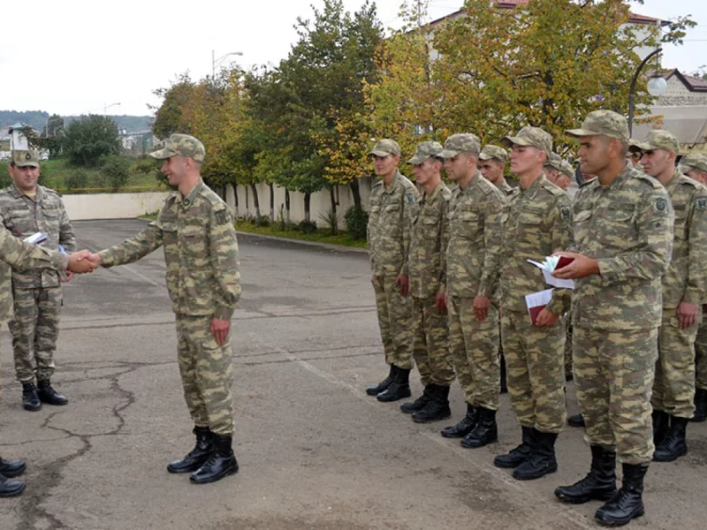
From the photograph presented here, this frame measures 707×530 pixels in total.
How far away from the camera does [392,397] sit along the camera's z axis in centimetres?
709

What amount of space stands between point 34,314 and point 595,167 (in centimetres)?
491

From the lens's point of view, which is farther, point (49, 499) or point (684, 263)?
point (684, 263)

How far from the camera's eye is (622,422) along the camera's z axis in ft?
14.8

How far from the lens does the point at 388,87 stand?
2207 cm

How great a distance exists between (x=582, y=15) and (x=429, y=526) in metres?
14.3

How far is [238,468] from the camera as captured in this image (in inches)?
210

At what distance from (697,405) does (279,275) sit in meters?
11.9

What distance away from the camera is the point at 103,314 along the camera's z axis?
1206cm

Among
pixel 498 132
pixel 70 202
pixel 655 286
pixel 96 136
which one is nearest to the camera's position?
pixel 655 286

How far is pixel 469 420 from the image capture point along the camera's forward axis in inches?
241

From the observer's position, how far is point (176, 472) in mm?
5270

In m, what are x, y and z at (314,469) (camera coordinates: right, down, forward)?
(-0.27, 1.38, 5.35)

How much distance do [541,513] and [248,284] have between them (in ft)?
38.3

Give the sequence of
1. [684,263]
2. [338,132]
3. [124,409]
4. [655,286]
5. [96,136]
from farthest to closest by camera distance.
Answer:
[96,136] → [338,132] → [124,409] → [684,263] → [655,286]

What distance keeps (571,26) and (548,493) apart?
13.7 m

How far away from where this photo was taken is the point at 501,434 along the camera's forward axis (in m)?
6.18

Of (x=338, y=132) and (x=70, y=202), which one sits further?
(x=70, y=202)

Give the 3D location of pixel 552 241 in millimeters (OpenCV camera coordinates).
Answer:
(1317, -155, 5252)

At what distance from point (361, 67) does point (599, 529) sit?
24595mm

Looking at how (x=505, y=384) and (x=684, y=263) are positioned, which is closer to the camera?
(x=684, y=263)

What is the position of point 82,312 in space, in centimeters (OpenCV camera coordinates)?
(-423, 74, 1234)

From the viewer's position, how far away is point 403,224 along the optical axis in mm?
7024
